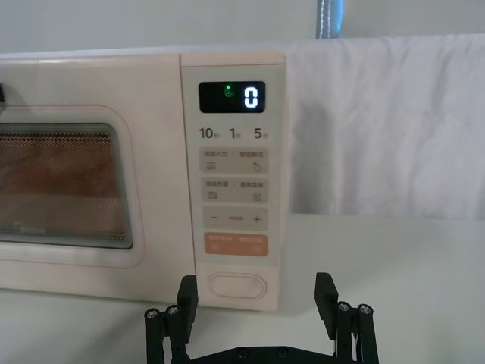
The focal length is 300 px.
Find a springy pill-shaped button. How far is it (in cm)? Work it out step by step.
Position in the image: (237, 285)
Endpoints: (209, 285), (266, 285)
Apparent span = 266 - 209 = 57 px
Real span ~ 5.7 cm
Depth = focal length * real span / apparent span = 300 * 5.7 / 57 = 30.0 cm
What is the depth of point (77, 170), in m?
0.281
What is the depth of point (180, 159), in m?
0.259
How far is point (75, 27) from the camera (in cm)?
74.8
